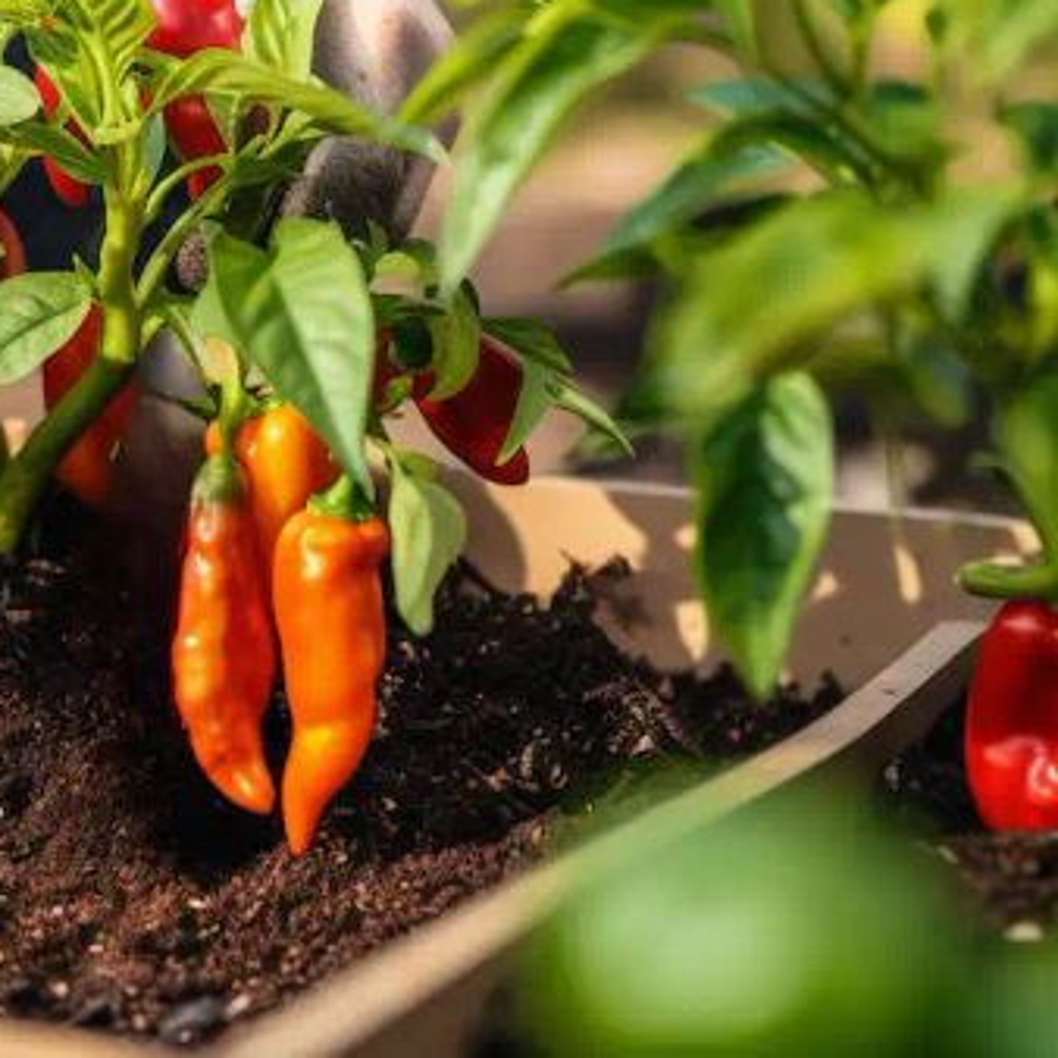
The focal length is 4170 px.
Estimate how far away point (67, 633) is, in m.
1.21
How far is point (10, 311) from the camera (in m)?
1.11
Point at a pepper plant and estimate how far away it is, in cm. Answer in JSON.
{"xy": [148, 183], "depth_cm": 114.4}
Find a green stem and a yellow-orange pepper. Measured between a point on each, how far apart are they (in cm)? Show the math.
Green stem: at (82, 392), depth ≈ 119.1 cm
Yellow-orange pepper: at (327, 649), depth ≈ 109.4 cm
Gap across the image ≈ 9.3 cm
Depth gap = 119.1 − 109.4 = 9.7 cm
Distance = √(gap across the image² + depth gap²) = √(9.3² + 9.7²) = 13.4 cm
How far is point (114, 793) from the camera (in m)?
1.16
